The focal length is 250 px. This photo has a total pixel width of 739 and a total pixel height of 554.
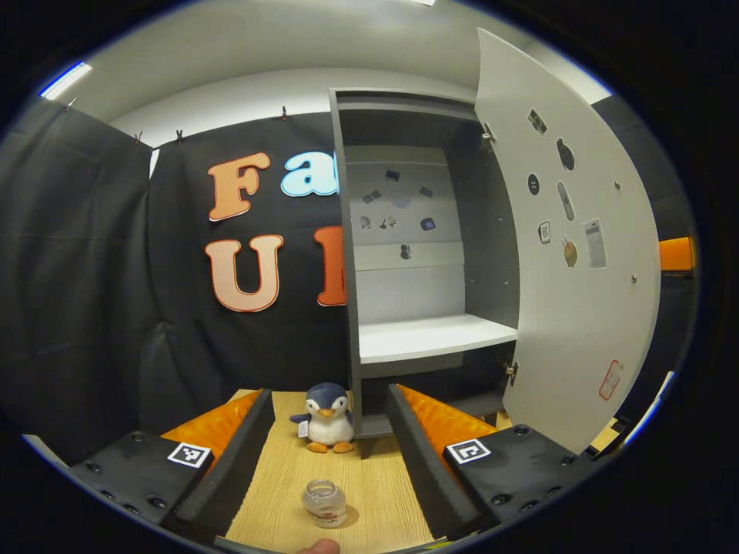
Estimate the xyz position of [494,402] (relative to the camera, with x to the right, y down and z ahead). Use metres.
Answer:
(0.339, 0.355, 0.502)

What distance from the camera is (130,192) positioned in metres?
0.645

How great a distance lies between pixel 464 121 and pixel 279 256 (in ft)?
2.635

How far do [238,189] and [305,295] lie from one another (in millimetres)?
590

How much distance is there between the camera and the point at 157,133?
809mm

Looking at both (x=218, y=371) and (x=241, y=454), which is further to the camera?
(x=218, y=371)

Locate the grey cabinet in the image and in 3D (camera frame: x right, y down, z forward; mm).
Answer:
(419,254), at (155, -78, 749)

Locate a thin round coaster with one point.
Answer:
(349, 518)

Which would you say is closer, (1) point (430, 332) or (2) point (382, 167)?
(1) point (430, 332)

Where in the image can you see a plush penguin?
(327, 419)

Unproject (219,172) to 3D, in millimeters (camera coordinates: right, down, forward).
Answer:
(-654, -546, 877)

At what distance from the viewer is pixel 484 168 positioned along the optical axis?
21.84 inches

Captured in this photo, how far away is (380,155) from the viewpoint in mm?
748

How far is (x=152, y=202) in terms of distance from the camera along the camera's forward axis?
0.772m

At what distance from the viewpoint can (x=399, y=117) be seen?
0.492 meters

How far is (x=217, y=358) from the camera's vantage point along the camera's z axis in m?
0.869

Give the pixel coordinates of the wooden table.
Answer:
(373,492)

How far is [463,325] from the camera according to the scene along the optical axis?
614mm

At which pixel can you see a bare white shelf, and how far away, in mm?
[435, 338], 513 mm

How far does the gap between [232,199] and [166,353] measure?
80.4cm

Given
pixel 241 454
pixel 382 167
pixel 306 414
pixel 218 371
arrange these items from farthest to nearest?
pixel 218 371 > pixel 382 167 > pixel 306 414 > pixel 241 454

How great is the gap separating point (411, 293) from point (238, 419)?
0.683 m
